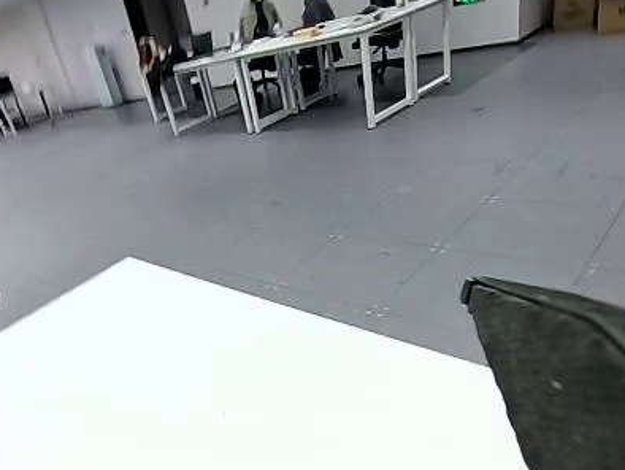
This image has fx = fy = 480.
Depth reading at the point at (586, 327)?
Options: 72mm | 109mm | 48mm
72mm
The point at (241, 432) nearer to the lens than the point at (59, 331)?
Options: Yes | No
Yes
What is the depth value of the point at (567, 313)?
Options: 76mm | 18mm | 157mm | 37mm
76mm
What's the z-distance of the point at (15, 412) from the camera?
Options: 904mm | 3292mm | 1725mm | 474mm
474mm
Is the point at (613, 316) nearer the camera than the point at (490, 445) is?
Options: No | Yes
Yes
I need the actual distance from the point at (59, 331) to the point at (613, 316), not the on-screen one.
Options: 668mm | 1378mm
668mm
